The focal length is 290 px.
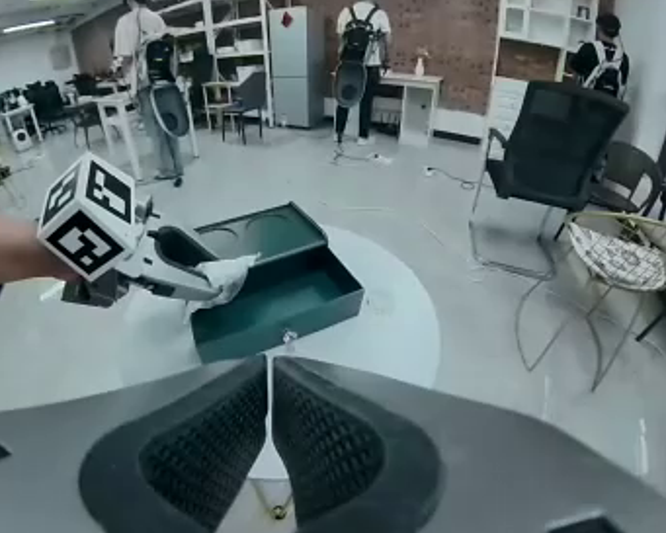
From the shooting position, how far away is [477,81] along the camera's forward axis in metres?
3.628

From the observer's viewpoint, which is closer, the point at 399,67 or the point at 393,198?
the point at 393,198

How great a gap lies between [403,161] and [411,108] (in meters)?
1.087

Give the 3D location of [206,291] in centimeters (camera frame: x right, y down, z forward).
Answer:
(-13.1, 3.0, 29.3)

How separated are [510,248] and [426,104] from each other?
2663 millimetres

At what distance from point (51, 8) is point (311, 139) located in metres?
7.904

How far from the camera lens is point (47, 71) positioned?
14.716 feet

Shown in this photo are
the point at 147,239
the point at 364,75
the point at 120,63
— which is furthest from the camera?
the point at 364,75

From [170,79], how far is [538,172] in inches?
119.60

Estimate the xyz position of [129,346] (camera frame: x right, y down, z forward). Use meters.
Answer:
(-0.325, 0.147, 0.418)

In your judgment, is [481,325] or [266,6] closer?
[481,325]

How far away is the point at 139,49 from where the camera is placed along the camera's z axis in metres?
1.844

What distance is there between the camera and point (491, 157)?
358.1 centimetres

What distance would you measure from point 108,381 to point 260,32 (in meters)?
5.156

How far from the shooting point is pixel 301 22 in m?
3.320

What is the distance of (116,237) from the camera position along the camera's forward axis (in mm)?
187

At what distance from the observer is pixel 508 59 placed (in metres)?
3.266

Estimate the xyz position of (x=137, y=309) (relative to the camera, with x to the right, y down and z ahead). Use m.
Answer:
(-0.352, 0.093, 0.475)

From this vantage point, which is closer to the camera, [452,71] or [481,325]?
[481,325]

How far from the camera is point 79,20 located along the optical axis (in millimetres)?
4196

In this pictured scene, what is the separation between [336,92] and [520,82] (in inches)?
99.44

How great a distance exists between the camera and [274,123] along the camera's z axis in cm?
443.2

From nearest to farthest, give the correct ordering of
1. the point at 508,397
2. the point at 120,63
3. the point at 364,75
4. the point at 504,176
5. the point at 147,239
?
the point at 147,239 → the point at 508,397 → the point at 504,176 → the point at 120,63 → the point at 364,75
